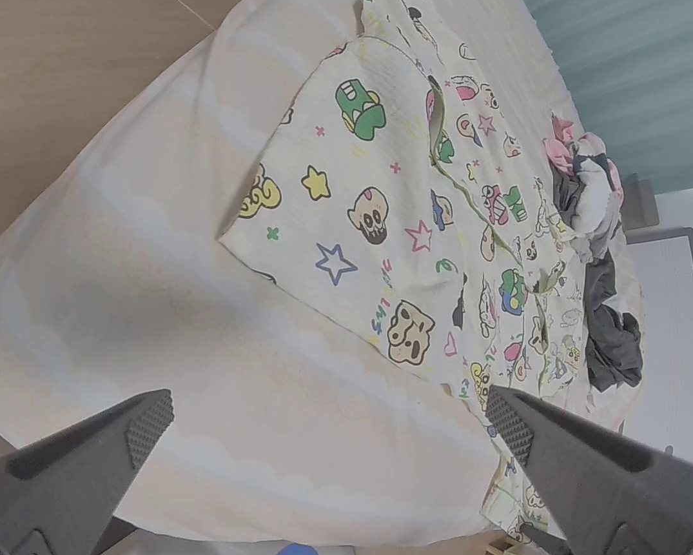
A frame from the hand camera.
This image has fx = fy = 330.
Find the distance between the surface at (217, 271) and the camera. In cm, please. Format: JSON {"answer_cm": 16.1}
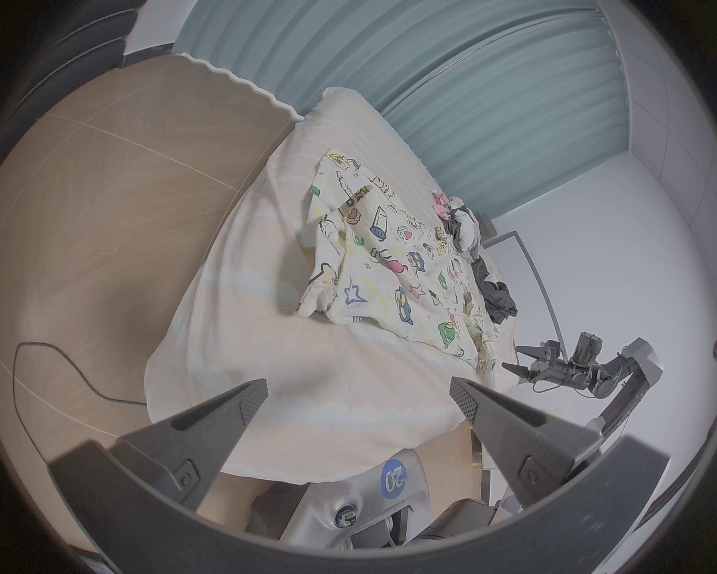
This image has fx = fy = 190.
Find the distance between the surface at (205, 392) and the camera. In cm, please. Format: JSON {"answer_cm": 9.2}
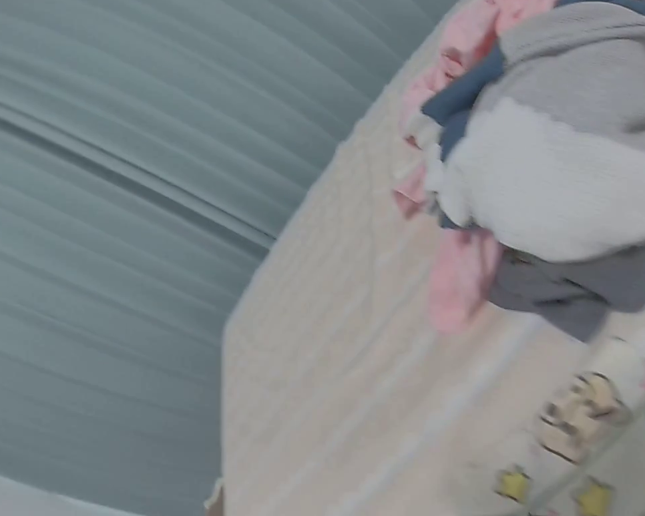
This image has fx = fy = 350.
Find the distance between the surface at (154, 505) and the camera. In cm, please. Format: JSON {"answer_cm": 144.0}
